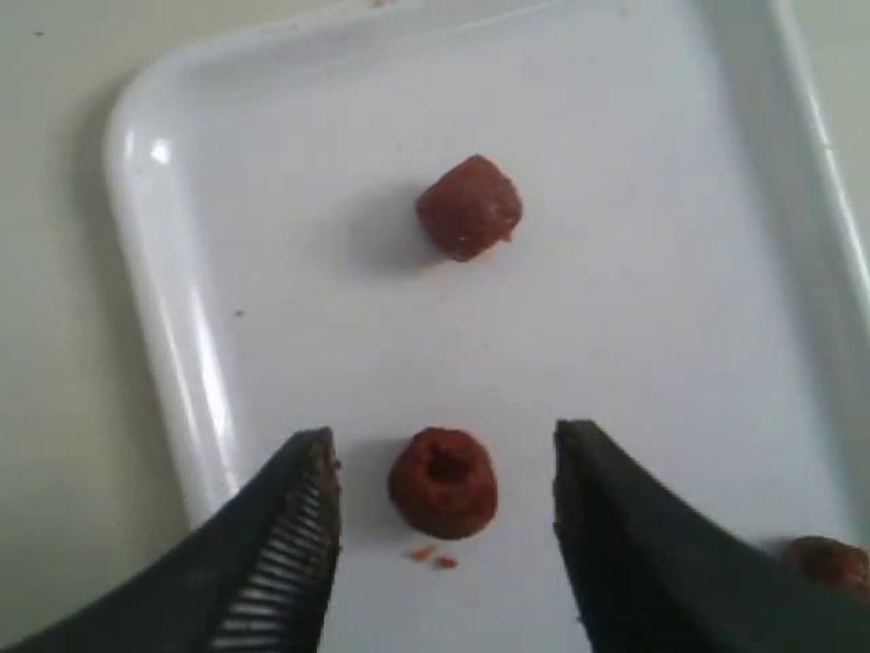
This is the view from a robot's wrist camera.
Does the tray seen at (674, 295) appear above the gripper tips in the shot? Yes.
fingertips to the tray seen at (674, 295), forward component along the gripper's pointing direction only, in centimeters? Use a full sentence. The forward offset of the tray seen at (674, 295) from the gripper's fingertips along the gripper's axis is 8.2 centimeters.
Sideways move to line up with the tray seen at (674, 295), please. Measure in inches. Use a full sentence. Laterally, the tray seen at (674, 295) lies away from the gripper tips by 2.7 inches to the right.
